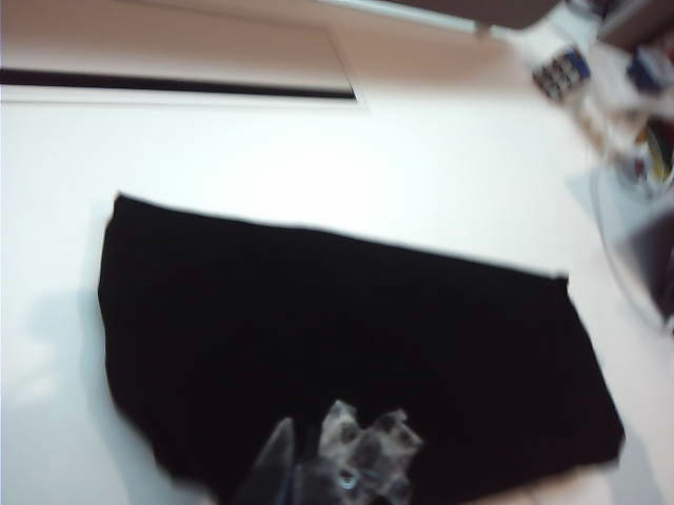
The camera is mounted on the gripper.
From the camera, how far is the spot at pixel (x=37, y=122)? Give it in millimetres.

~324 mm.

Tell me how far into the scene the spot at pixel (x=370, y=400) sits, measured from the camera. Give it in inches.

~14.3 in.

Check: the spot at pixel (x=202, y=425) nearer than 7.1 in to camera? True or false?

False.

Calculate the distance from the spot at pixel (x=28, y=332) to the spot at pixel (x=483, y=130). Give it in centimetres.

~55.1 cm.

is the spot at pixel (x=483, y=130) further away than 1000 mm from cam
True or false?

False.

